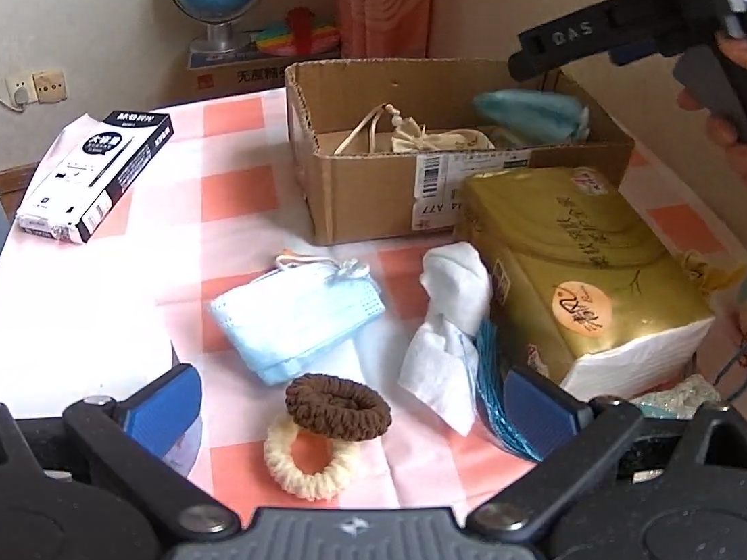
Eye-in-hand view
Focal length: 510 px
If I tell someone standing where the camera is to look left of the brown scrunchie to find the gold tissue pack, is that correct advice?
No
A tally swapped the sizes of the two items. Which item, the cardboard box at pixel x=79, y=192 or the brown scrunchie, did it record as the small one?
The cardboard box
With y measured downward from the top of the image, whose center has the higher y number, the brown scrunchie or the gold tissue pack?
The brown scrunchie
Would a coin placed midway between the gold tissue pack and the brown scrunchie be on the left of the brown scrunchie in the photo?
No
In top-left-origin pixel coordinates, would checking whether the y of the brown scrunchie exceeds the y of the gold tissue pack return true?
Yes
